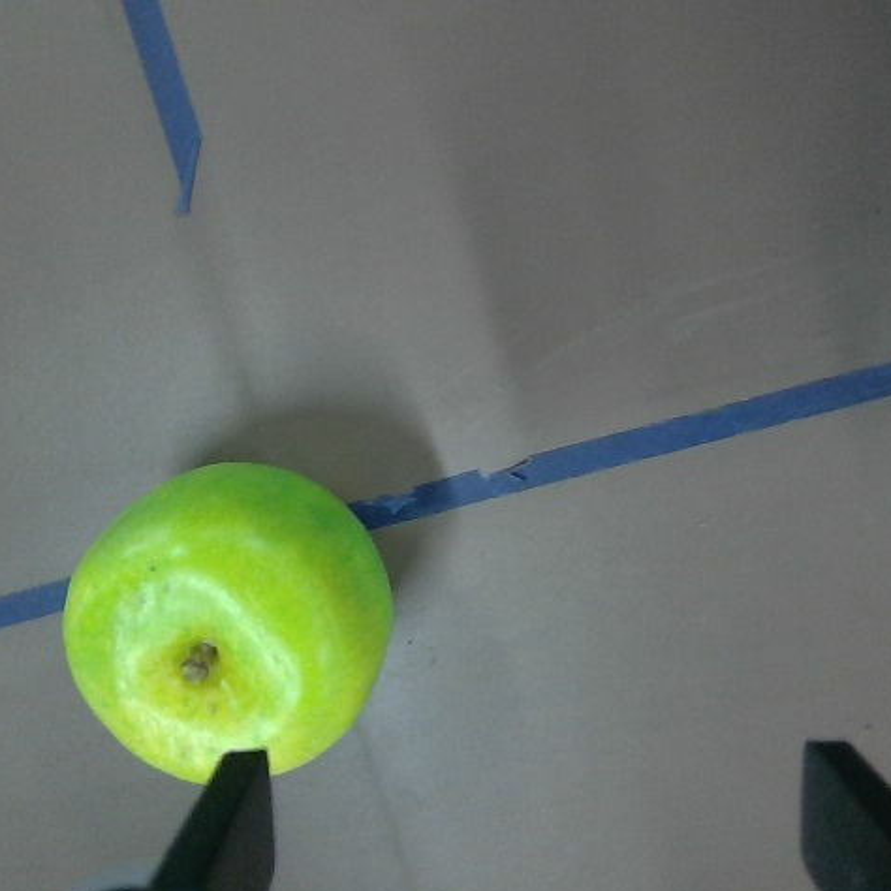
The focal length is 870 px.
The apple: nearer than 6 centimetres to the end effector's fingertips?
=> No
